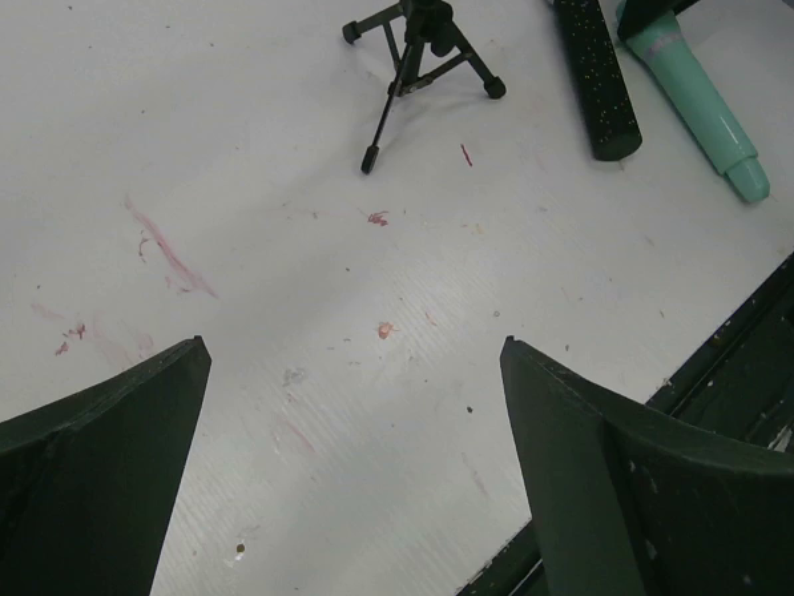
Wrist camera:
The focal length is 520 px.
Q1. Find the depth of the small tripod stand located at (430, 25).
A1. About 38.0 centimeters.

Q2. Follow the gripper's pointing line: does it get within 3 centimeters of the small tripod stand? Answer yes or no.
A2. No.

